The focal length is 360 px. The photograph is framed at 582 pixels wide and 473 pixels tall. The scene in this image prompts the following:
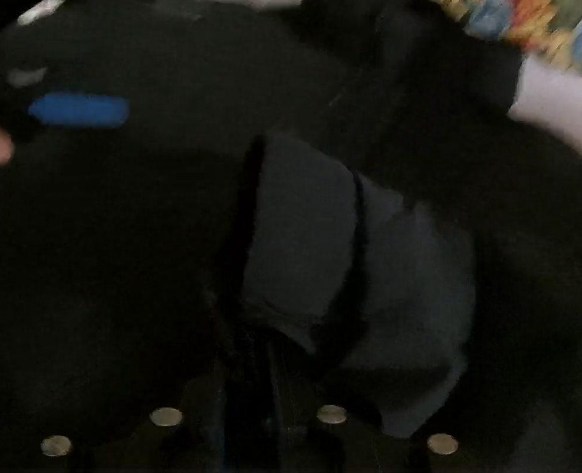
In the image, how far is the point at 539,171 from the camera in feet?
0.797

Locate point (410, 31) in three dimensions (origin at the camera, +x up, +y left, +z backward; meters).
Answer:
(0.198, -0.121, -0.299)

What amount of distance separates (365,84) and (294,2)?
22.6 cm

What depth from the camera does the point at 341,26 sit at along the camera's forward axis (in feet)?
1.067

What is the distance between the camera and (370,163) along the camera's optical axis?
0.241m

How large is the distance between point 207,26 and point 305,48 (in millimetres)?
100

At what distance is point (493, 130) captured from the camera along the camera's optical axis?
28.3cm

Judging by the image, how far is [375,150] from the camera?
0.251 metres

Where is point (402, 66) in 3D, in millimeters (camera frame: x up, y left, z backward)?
(166, -113, -318)

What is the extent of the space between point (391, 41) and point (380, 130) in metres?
0.120

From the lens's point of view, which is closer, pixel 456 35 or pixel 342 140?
pixel 342 140

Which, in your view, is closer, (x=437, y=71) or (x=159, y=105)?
(x=159, y=105)

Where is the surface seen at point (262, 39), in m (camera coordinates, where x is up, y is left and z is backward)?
(0.193, 0.023, -0.318)

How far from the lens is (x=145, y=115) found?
0.716 feet

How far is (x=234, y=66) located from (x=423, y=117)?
0.543ft

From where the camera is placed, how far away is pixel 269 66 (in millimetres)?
289

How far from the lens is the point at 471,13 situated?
1.129 ft

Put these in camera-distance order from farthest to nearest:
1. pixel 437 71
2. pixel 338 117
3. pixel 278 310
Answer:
pixel 437 71, pixel 338 117, pixel 278 310

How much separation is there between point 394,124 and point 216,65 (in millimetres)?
153

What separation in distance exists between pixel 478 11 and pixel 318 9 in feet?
0.670

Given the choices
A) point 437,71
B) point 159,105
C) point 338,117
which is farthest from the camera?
point 437,71

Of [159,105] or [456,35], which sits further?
[456,35]

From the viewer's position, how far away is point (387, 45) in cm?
31.4
